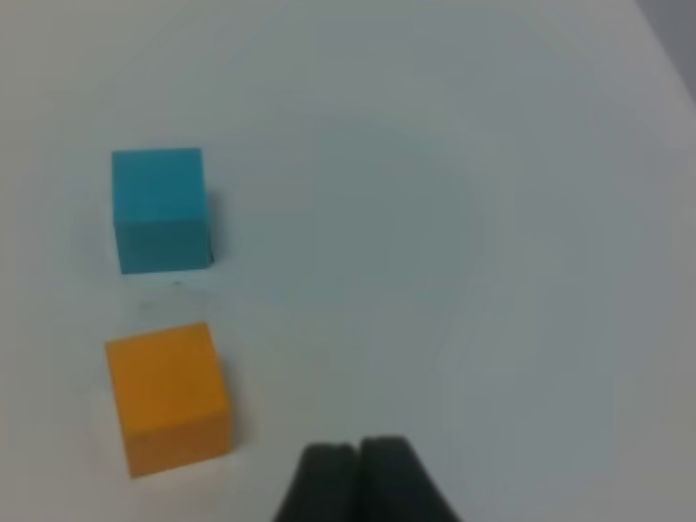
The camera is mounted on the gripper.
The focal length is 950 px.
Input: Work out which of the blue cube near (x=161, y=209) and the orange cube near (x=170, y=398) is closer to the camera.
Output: the orange cube
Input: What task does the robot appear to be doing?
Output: Picking up or stacking blocks
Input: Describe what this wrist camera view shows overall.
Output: Two cubes, one blue and one orange, sit on a smooth, pale surface on the left side of the view. The dark tips of a gripper show at the bottom edge, and the rest of the surface is mostly empty.
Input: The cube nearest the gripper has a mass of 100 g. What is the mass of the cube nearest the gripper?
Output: The cube nearest the gripper has a mass of 100 g.
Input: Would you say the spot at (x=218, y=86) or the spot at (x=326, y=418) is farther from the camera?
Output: the spot at (x=218, y=86)
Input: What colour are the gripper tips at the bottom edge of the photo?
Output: Black
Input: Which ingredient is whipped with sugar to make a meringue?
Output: Egg whites
